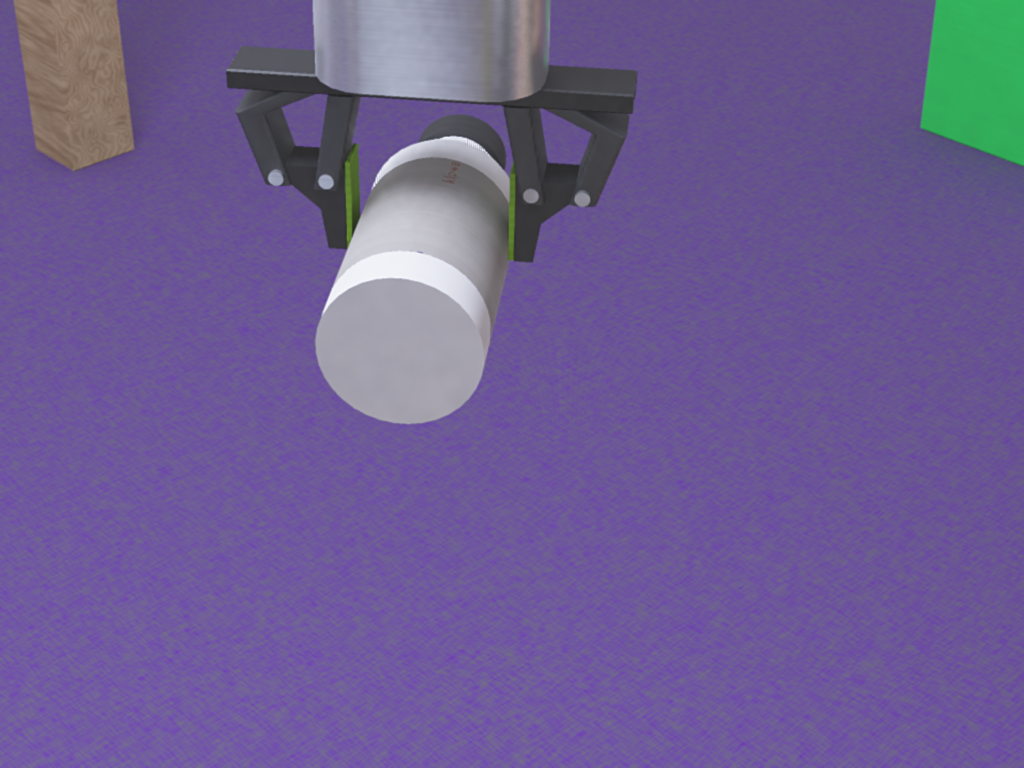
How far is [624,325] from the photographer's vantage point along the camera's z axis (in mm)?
2553

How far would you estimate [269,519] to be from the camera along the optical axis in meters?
2.18

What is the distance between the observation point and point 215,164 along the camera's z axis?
2.98 m

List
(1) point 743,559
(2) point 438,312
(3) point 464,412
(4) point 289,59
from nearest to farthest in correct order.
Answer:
(2) point 438,312, (4) point 289,59, (1) point 743,559, (3) point 464,412

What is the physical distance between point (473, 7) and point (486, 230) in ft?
0.23

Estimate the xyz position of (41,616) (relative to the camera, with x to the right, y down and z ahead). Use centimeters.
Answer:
(-51.1, 25.3, 203.4)

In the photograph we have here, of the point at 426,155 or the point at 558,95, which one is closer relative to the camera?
the point at 558,95

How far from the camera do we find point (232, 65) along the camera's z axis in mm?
536

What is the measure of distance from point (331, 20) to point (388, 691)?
148.0 cm

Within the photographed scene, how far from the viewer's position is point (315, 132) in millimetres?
3081

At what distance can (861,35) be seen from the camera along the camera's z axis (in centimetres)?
343.0

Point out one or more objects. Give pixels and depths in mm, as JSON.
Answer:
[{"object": "bottle", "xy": [421, 277], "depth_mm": 504}]

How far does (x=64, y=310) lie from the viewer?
102.03 inches

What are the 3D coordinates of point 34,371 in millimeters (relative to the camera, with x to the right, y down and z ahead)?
(-627, -16, 2457)

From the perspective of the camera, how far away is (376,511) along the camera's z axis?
2.19 metres

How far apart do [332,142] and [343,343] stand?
65 mm

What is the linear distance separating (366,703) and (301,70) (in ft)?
4.74

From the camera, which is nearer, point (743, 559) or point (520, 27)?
point (520, 27)
